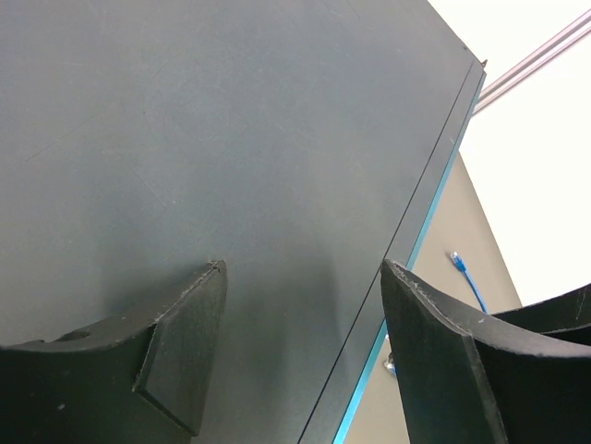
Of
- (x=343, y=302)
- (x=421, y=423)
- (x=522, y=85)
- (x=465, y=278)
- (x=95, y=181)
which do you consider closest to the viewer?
(x=421, y=423)

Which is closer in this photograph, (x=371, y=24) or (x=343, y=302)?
(x=343, y=302)

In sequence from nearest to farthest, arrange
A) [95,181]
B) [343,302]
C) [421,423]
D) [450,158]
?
1. [421,423]
2. [95,181]
3. [343,302]
4. [450,158]

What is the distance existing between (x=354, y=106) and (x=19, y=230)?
189mm

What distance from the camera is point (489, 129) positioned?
0.862 metres

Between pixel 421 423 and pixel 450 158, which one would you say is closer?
pixel 421 423

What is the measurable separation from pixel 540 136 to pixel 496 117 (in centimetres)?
11.5

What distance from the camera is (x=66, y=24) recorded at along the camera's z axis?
6.07 inches

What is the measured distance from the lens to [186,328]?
0.337 ft

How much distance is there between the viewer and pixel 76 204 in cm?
13.5

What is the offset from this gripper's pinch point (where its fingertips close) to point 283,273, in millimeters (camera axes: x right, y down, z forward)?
(-9, 5, 21)

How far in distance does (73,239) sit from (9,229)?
0.062ft

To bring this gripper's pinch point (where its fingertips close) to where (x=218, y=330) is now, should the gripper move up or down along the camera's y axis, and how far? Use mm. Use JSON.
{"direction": "down", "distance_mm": 23}

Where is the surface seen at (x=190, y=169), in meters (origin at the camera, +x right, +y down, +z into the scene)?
(-0.049, -0.024, 0.163)

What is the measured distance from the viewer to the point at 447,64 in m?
0.315

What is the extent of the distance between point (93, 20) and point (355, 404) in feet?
0.696

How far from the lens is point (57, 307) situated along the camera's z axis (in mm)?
122

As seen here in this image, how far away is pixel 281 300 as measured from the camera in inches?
6.48

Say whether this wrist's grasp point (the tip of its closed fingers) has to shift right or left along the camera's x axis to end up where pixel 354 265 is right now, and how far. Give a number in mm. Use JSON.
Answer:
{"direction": "right", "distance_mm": 28}

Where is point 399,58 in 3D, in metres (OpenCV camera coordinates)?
(0.077, -0.127, 0.279)

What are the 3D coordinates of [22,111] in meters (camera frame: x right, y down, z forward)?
(-0.105, -0.042, 0.135)

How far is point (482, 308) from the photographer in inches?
27.08

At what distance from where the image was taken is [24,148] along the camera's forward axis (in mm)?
132

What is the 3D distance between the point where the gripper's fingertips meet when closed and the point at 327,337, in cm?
4.3

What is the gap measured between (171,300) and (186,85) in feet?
0.385

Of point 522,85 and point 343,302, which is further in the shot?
point 522,85

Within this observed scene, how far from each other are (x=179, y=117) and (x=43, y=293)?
0.092 m
